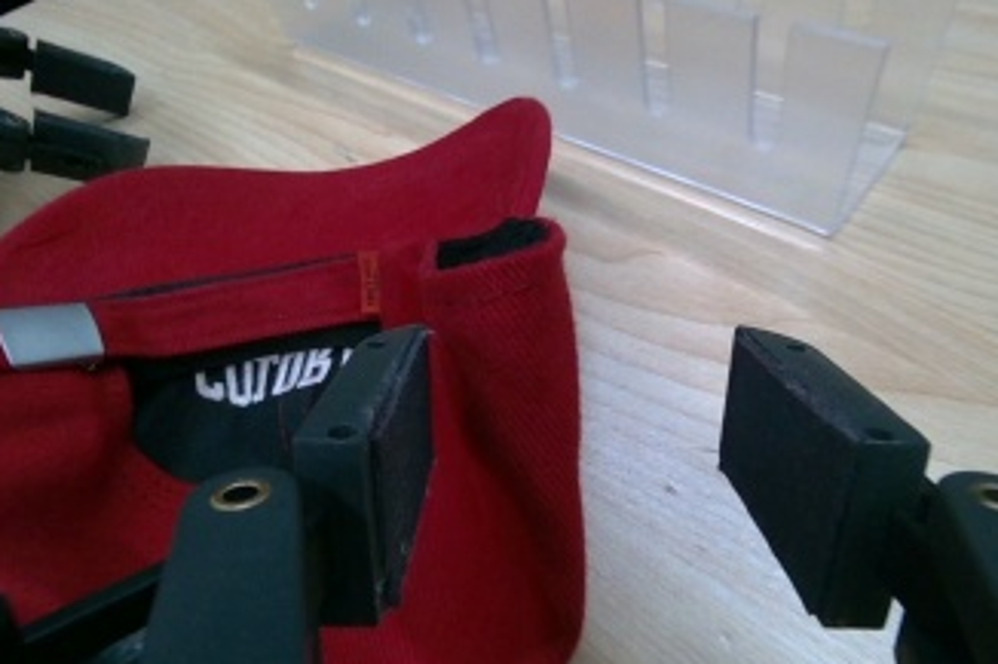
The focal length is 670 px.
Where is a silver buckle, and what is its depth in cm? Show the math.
Location: (44, 332)
Edge pixels: (45, 307), (50, 362)
Span in the image = √((50 - 45)² + (362 - 307)²) = 55 px
Real span ≈ 1.5 cm
Depth = focal length × real span / span in the image = 670 × 1.5 / 55 = 18.3 cm
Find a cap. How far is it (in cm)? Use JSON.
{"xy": [188, 237], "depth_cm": 23.0}
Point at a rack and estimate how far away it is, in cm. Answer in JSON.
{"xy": [675, 81], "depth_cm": 21.7}
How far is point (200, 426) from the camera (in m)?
0.199
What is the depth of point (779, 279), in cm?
21.5
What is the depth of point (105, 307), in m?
0.186
